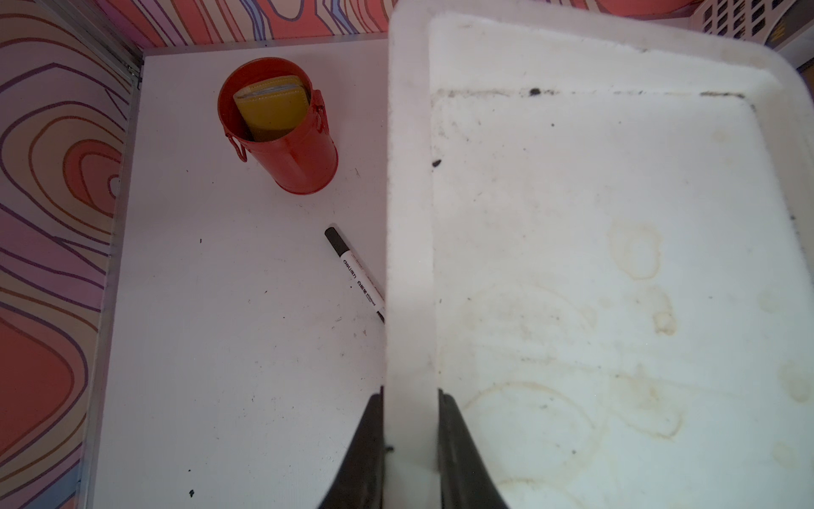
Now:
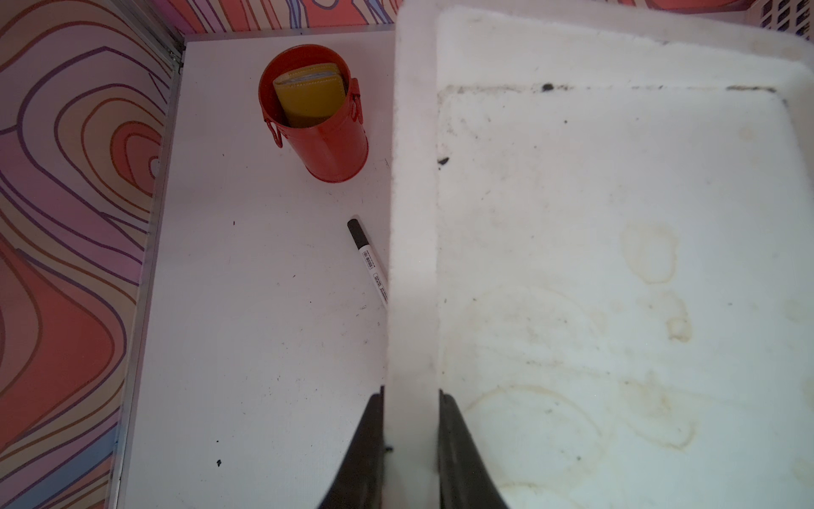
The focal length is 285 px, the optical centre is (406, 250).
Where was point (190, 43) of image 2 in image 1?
[148, 58]
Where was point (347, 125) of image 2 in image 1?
[312, 137]
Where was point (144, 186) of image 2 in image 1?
[103, 207]
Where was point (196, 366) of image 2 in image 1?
[165, 392]
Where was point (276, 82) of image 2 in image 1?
[237, 95]
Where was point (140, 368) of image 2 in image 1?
[103, 399]
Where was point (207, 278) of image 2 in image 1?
[174, 299]
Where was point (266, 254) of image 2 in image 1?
[236, 270]
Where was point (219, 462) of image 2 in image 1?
[192, 492]
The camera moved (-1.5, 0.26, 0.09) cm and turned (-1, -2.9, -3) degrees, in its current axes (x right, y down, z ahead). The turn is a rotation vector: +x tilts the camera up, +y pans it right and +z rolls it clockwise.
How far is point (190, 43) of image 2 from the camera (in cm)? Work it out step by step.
Match in image 1: (148, 58)
Lens distortion: small, but non-square pixels can throw off triangulation
Depth ~ 43.7 cm
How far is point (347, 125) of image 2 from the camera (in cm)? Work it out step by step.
Match in image 1: (312, 137)
Lens distortion: small
Corrected for the turn = (312, 137) rotated by (1, 2.9, 3) degrees = (333, 129)
Shift in x = 333 - 347 = -14 px
Pixels from centre = 333 - 406 = -73 px
Depth = (focal length * move right - pixels from centre * move ahead) / shift = (285 * (-1.5) - (-73) * 0.09) / (-14) = (-427.5 - (-6.57)) / (-14) = -420.93 / (-14) = 30.1 cm
